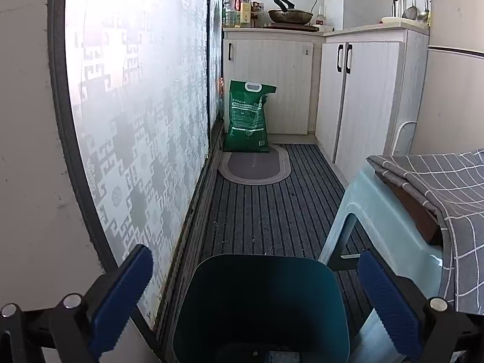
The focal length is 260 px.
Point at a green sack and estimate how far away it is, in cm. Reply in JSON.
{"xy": [247, 135], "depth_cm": 145.6}
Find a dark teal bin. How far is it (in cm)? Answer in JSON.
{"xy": [277, 301], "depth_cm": 44.6}
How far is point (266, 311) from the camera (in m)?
0.462
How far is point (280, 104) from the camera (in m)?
1.534
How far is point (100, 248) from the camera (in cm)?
23.7
